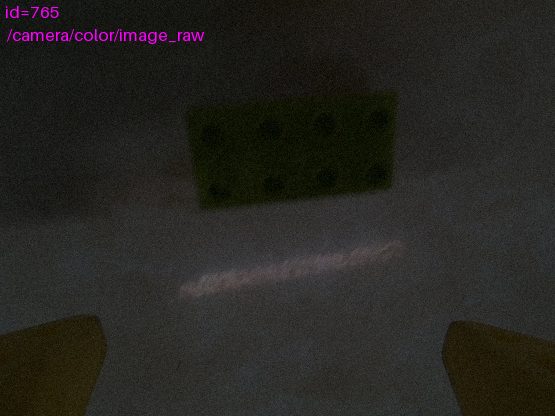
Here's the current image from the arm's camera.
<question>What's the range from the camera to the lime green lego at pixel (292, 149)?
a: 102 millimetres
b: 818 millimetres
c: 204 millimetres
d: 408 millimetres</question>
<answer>a</answer>
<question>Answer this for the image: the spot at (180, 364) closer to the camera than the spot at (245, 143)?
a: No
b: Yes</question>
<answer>a</answer>
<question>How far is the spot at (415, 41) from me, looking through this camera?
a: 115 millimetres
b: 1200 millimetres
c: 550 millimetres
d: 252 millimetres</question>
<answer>a</answer>
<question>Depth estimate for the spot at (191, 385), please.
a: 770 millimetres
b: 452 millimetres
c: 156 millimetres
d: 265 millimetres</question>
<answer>c</answer>
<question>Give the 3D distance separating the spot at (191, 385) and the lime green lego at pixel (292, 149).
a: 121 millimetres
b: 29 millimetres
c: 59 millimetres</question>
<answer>a</answer>
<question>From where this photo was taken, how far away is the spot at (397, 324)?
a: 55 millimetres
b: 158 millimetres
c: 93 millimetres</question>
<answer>b</answer>
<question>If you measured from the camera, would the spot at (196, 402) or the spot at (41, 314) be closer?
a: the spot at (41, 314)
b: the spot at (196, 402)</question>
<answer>a</answer>
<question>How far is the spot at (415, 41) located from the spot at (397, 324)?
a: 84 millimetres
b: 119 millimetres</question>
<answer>b</answer>
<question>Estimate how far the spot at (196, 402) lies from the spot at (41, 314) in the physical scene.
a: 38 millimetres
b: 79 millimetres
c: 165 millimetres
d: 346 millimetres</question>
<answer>b</answer>
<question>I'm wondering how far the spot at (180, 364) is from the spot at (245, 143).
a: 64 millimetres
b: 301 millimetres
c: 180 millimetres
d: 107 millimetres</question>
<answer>d</answer>
